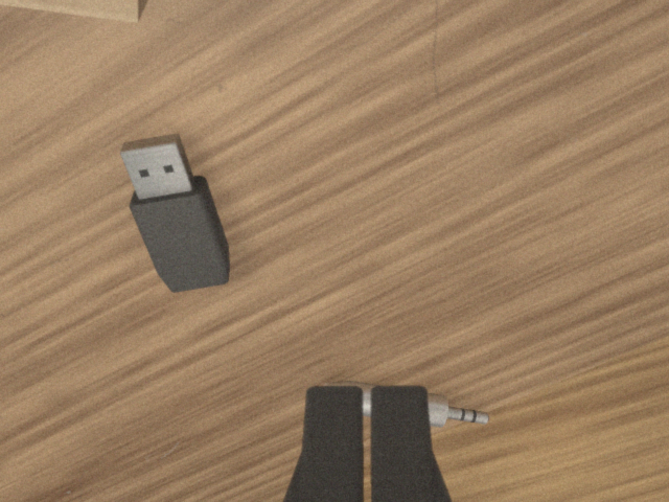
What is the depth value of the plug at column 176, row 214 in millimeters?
166 millimeters

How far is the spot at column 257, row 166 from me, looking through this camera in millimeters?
169 millimeters

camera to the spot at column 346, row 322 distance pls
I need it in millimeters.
199 millimeters

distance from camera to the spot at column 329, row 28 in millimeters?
151 millimeters

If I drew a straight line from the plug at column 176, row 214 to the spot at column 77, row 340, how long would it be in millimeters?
55 millimeters

